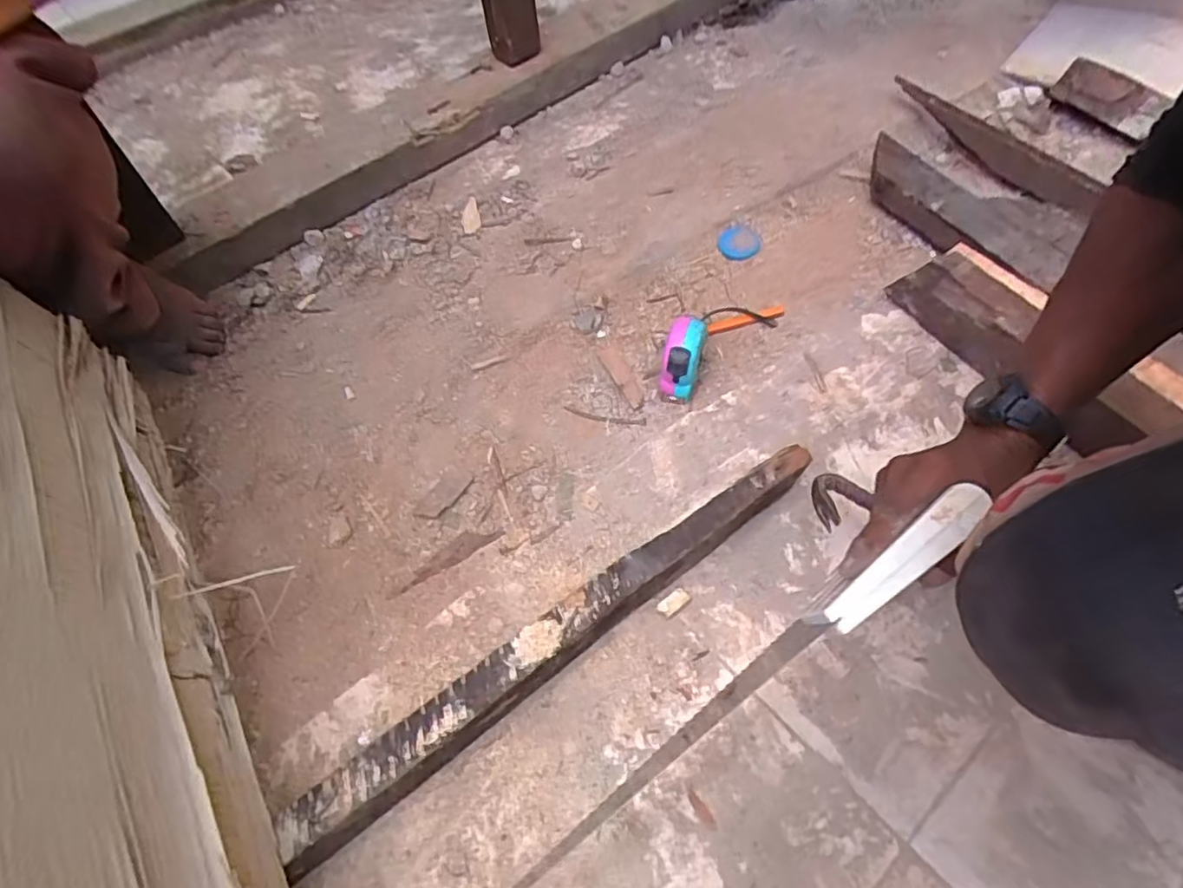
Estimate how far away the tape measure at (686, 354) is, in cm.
71.2
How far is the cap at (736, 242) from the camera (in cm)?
85.5
